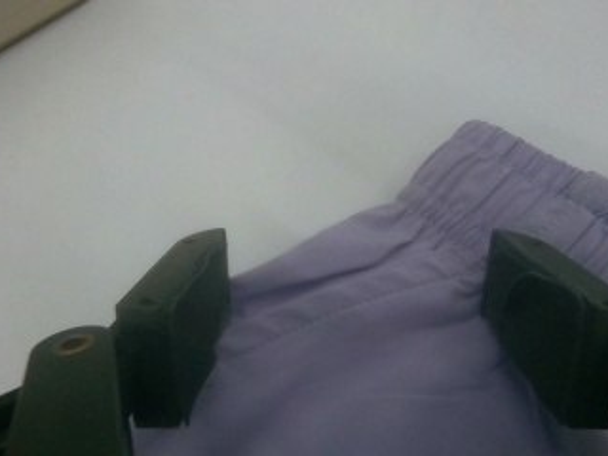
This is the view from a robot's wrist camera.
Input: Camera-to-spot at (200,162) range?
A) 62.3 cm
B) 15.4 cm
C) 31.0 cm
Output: B)
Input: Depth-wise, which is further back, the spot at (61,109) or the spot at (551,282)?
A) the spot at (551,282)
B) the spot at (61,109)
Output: B)
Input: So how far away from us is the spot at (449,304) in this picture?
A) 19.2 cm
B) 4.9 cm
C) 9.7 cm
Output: C)
